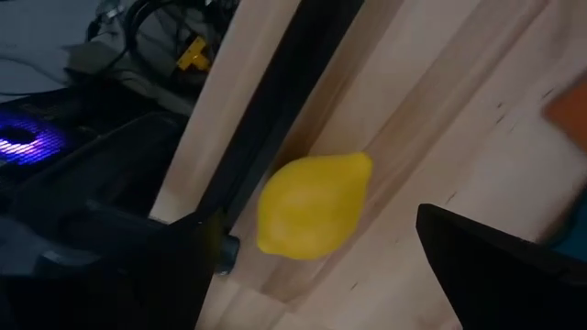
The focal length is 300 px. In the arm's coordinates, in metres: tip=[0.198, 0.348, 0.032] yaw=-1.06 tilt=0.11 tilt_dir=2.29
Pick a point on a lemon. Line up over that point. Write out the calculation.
Lemon: at (312, 203)
Going straight down, the gripper lands at: (323, 207)
Error right in the image: about -0.005 m
Error up in the image: about 0.002 m
Image right, in the arm's axes = (cos(yaw), sin(yaw)) = (cos(-1.06), sin(-1.06)) = (0.489, -0.872)
Image up, in the arm's axes = (-sin(yaw), cos(yaw)) = (0.872, 0.489)
Move = error right * image right + error up * image up = -0.005 * (0.489, -0.872) + 0.002 * (0.872, 0.489) = (-0.001, 0.005) m
New position = tip + move = (0.198, 0.348) + (-0.001, 0.005) = (0.197, 0.353) m
Distance to move = sqrt((-0.001)^2 + 0.005^2) = 0.005 m
Lined up before the move (within 0.02 m)? 0.005 < 0.02, so yes
